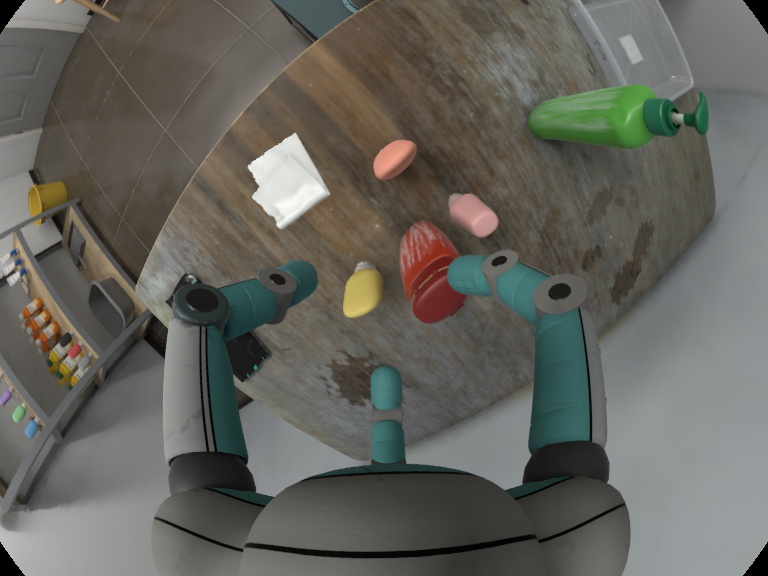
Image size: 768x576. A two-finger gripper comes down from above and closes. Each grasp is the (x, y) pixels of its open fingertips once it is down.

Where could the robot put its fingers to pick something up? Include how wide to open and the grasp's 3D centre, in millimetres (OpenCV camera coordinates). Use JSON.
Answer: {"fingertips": [[659, 88], [682, 150]], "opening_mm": 55, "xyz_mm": [215, -125, 96]}

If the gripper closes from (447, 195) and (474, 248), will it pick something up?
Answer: No

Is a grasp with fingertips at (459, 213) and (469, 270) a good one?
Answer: No

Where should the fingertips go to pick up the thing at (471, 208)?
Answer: [[469, 184], [479, 245]]

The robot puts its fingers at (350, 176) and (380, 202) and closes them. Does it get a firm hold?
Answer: No

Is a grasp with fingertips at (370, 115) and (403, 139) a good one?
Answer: No

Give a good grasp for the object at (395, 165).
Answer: [[380, 142], [408, 175]]

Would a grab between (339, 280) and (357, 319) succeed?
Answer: Yes

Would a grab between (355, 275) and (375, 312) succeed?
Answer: Yes

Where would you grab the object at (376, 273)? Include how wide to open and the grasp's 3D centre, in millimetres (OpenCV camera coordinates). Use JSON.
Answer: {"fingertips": [[332, 283], [395, 307]], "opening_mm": 80, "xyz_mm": [-23, 9, 324]}

